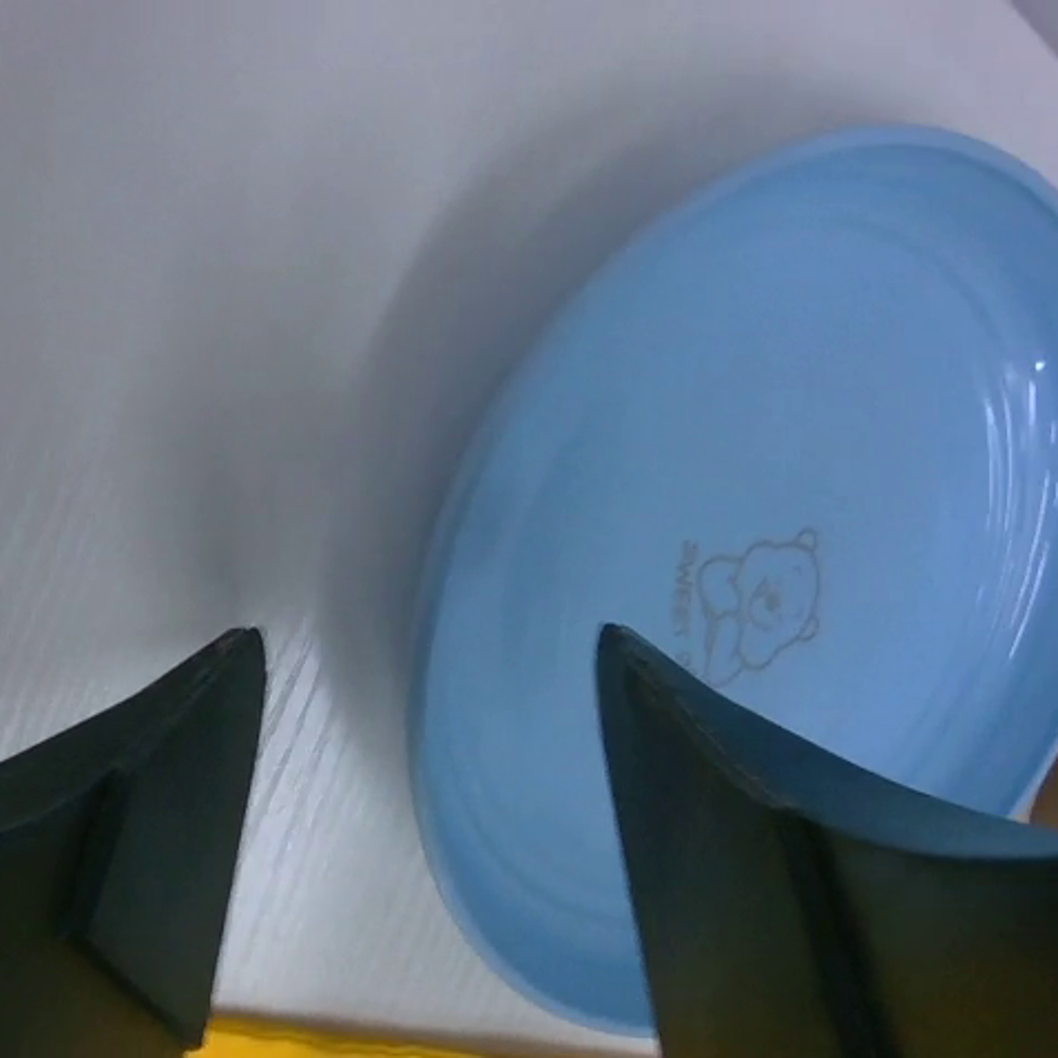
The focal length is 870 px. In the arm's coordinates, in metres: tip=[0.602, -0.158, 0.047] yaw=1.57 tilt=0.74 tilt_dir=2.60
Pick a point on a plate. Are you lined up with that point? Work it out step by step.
Plate: pixel (804, 448)
Going straight down, the gripper lands at: (386, 611)
Error right in the image ≈ 0.102 m
Error up in the image ≈ 0.024 m
Image right, in the arm's axes = (cos(yaw), sin(yaw)) = (cos(1.57), sin(1.57)) = (0.001, 1.000)
Image up, in the arm's axes = (-sin(yaw), cos(yaw)) = (-1.000, 0.001)
Move = error right × image right + error up × image up = 0.102 × (0.001, 1.000) + 0.024 × (-1.000, 0.001) = (-0.024, 0.102) m
Target = tip + move = (0.602, -0.158) + (-0.024, 0.102) = (0.578, -0.056) m
Distance to move = √((-0.024)² + 0.102²) = 0.105 m
Lined up (within 0.02 m)? 0.105 ≥ 0.02, so no
